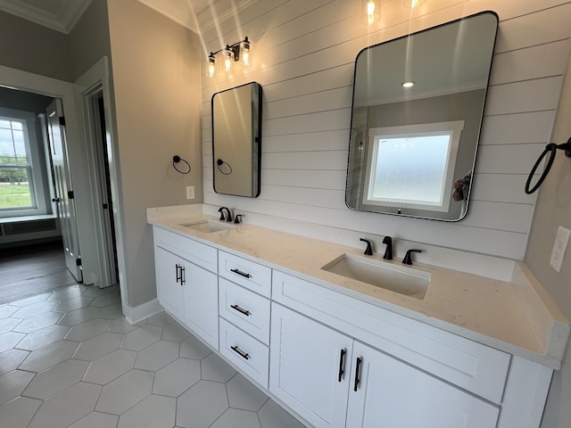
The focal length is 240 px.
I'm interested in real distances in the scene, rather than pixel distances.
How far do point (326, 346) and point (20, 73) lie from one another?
326cm

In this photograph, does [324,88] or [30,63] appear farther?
[30,63]

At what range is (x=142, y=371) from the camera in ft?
5.36

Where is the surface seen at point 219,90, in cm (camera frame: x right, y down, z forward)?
(-62, -114, 219)

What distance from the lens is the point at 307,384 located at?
1192mm

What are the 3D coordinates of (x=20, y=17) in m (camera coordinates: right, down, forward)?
(-2.32, -1.72, 2.06)

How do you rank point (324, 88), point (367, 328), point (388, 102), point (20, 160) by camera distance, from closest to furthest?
point (367, 328) → point (388, 102) → point (324, 88) → point (20, 160)

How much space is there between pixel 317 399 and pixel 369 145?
1380 mm

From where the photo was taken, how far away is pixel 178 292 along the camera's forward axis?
1.97 metres

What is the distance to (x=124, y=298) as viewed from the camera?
7.18ft

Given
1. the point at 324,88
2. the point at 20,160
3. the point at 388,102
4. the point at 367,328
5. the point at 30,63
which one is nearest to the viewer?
the point at 367,328

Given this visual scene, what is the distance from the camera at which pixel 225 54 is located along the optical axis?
1947mm

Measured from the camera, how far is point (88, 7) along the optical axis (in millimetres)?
1952

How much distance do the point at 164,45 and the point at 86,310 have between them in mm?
2584

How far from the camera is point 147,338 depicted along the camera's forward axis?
6.43 feet

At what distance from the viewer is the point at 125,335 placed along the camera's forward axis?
1981mm

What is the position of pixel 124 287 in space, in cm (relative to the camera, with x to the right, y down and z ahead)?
(-147, 67, 216)

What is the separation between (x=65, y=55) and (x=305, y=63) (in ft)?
8.22

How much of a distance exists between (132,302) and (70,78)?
2319 mm

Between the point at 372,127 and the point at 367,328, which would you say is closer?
the point at 367,328

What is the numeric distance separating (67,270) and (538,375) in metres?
4.49

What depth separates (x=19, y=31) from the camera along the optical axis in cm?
206

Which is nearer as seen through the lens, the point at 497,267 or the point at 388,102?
the point at 497,267
